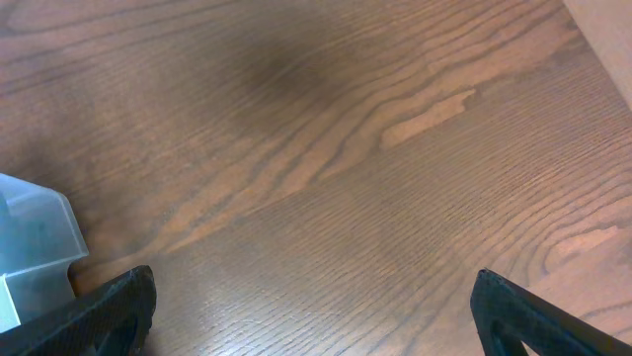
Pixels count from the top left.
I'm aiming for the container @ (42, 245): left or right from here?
The container @ (42, 245)? left.

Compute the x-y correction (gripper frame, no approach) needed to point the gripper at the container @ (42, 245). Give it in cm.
Move the gripper 20.2 cm to the left and 7.4 cm down.

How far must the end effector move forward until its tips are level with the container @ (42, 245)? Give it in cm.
12.0 cm from the fingertips.

